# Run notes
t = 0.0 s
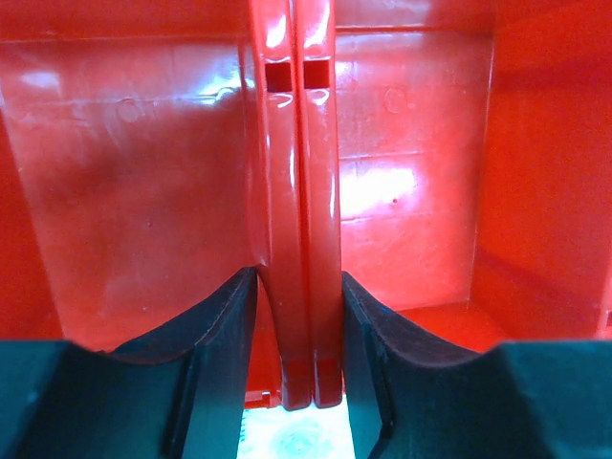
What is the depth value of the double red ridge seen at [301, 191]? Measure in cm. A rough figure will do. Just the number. 11
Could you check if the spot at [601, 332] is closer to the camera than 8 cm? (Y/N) N.
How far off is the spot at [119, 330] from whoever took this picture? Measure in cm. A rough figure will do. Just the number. 19
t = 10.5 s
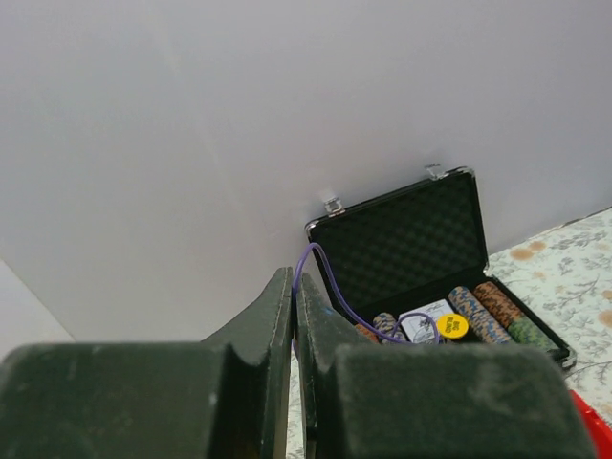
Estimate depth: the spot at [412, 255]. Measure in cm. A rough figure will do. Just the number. 68
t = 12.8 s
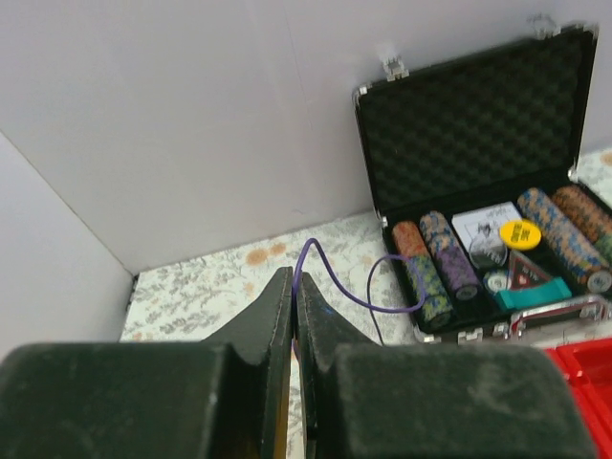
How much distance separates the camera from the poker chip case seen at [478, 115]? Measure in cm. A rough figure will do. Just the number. 51
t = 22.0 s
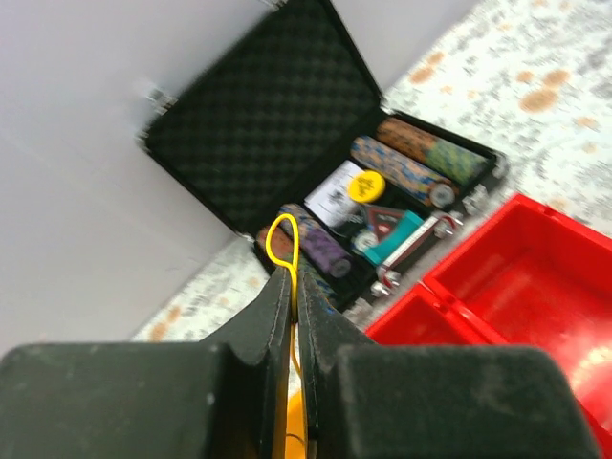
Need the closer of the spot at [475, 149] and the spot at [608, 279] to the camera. spot at [608, 279]
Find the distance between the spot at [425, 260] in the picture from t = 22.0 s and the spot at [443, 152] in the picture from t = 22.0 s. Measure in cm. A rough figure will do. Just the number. 13
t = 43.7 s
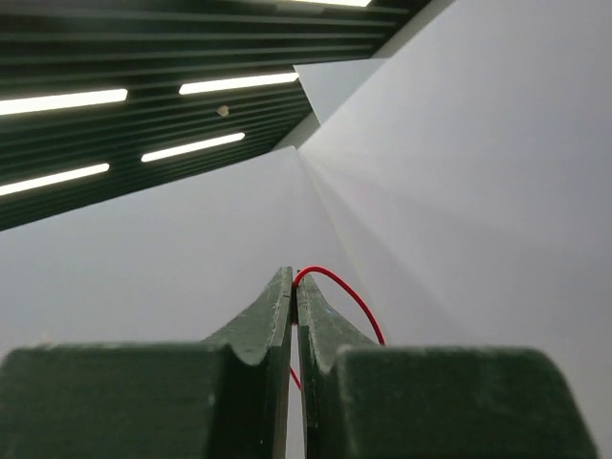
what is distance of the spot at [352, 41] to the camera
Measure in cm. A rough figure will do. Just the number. 342
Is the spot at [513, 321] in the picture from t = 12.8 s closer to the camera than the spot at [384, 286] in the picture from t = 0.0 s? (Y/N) N.
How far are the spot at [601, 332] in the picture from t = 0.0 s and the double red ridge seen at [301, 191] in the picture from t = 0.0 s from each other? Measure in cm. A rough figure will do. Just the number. 14
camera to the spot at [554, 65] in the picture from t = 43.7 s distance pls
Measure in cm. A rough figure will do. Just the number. 51
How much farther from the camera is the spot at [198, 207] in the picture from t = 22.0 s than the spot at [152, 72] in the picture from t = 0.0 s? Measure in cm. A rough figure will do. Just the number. 43
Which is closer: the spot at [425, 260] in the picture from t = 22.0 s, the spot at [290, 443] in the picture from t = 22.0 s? spot at [290, 443] in the picture from t = 22.0 s
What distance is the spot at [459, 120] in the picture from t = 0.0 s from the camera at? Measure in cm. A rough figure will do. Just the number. 19
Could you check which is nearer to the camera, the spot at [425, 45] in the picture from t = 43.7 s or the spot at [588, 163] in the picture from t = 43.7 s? spot at [588, 163] in the picture from t = 43.7 s
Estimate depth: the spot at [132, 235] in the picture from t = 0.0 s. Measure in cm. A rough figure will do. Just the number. 17
